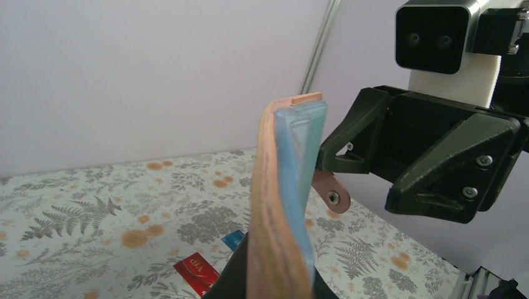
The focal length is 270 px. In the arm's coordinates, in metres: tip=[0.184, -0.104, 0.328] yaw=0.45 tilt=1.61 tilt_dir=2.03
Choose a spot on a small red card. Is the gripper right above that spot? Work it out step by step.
Small red card: pixel (199, 273)
Where the gripper would land: below the picture
Offset right in the picture ~ -0.034 m
Offset up in the picture ~ 0.267 m
Picture right, in the arm's axes = (cos(yaw), sin(yaw)) = (cos(0.45), sin(0.45)) = (0.900, 0.435)
Picture up, in the arm's axes = (-sin(yaw), cos(yaw)) = (-0.435, 0.900)
Move = offset right * picture right + offset up * picture up = -0.034 * (0.900, 0.435) + 0.267 * (-0.435, 0.900) = (-0.147, 0.226) m
Target = tip + move = (0.184, -0.104) + (-0.147, 0.226) = (0.037, 0.122) m
Distance to move = sqrt((-0.147)**2 + 0.226**2) = 0.270 m
Lined up (within 0.02 m)? 0.270 >= 0.02, so no
